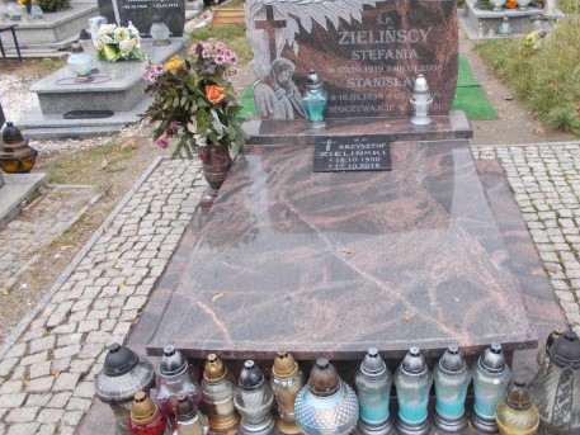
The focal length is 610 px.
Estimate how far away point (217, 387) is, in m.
1.825
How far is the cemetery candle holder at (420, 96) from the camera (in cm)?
315.0
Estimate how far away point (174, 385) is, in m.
1.883
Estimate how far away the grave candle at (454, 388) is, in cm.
182.5
